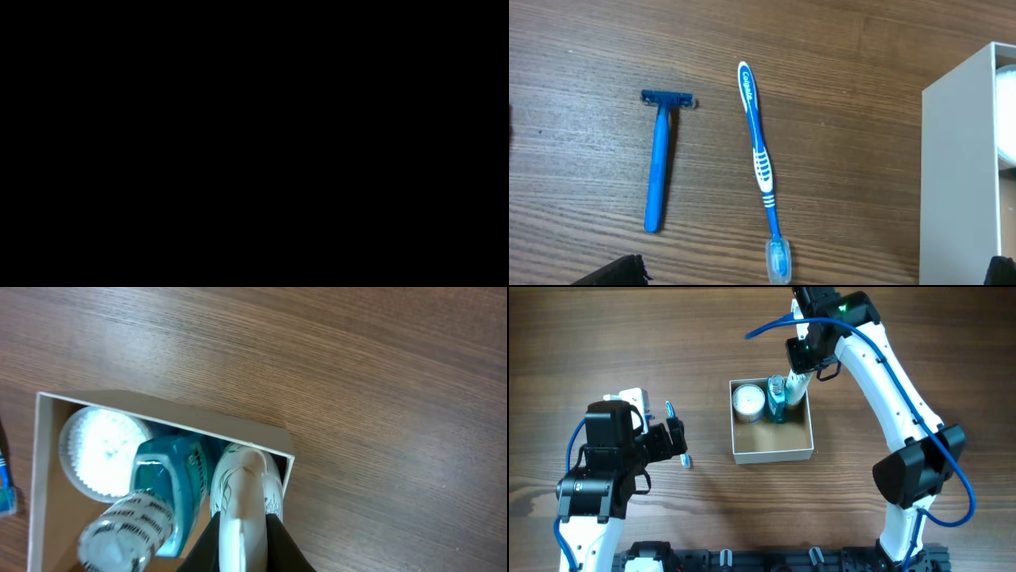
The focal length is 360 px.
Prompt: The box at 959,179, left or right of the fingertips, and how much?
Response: right: 0.108 m

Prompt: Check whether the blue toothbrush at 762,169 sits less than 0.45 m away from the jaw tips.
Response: yes

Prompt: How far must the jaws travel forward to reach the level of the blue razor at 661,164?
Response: about 0.168 m

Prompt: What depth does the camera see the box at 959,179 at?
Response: about 0.264 m

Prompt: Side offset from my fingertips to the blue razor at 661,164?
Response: left: 0.120 m

